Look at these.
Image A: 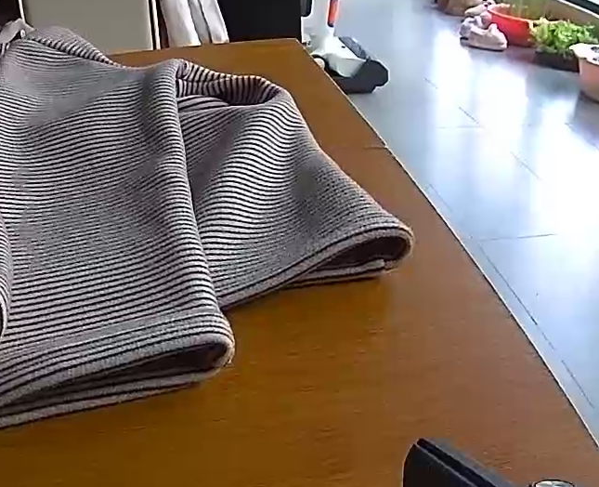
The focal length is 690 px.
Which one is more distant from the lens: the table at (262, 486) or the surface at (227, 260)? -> the surface at (227, 260)
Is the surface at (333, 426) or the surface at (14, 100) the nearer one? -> the surface at (333, 426)
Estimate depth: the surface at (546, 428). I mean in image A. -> 8.6in
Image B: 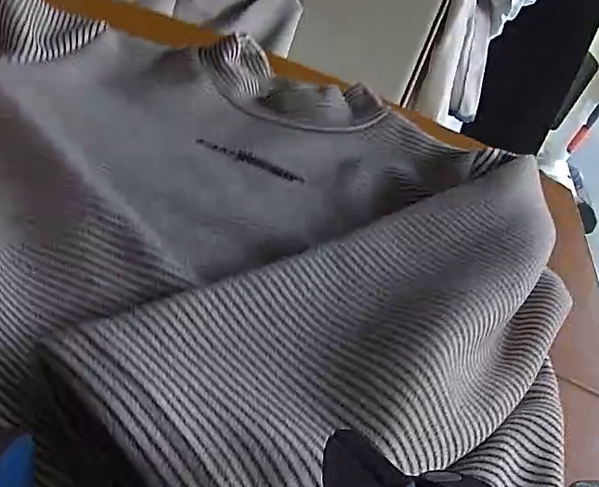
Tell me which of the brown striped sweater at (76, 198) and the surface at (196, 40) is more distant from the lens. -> the surface at (196, 40)
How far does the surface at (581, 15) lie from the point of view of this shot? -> 57.4in
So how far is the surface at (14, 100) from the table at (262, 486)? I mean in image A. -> 11.9in
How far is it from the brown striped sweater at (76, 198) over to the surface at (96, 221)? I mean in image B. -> 0.5in
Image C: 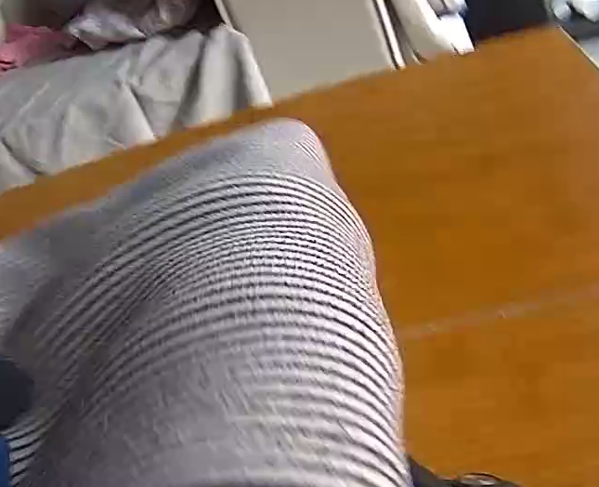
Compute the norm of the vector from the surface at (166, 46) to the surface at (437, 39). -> 19.2in
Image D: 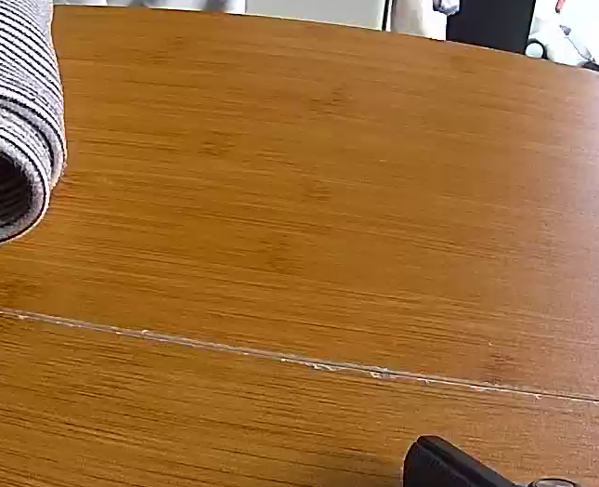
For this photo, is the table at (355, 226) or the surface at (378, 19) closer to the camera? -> the table at (355, 226)
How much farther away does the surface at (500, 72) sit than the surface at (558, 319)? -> 6.2in
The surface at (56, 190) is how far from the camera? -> 9.2in
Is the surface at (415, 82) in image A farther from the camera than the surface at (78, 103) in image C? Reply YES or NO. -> YES
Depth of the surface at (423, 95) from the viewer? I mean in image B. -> 48.5in
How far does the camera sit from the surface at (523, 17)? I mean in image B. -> 57.9in
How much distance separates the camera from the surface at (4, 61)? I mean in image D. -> 7.9in
